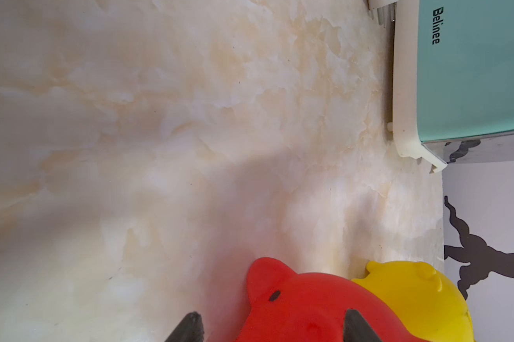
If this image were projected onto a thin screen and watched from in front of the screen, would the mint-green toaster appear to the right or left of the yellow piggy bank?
Right
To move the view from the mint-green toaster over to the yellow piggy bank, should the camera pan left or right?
Left
